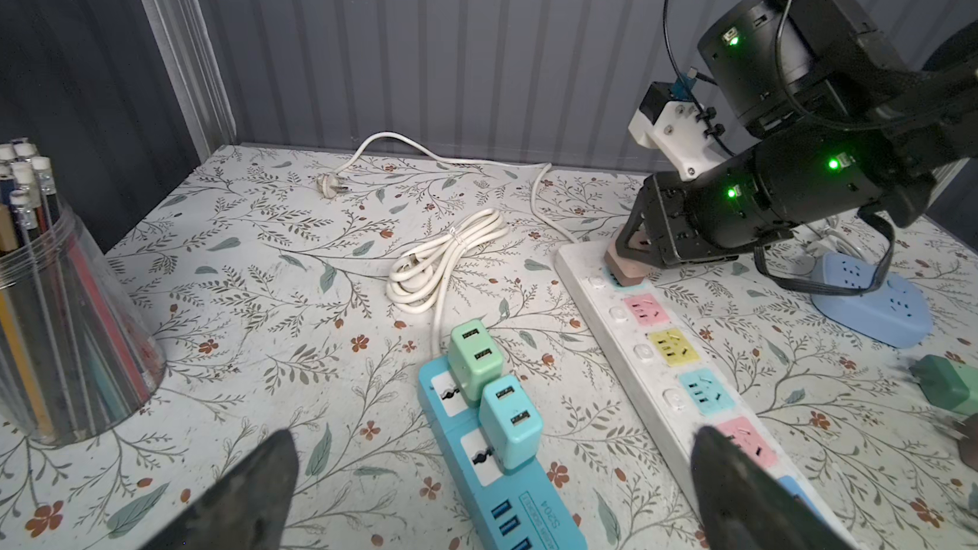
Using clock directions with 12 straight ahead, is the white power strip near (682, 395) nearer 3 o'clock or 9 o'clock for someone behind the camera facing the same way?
3 o'clock

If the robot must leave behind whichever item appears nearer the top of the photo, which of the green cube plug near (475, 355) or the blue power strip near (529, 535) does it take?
the blue power strip

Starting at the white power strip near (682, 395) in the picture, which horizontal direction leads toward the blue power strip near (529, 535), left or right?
left

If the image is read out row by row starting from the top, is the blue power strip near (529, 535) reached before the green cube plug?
no

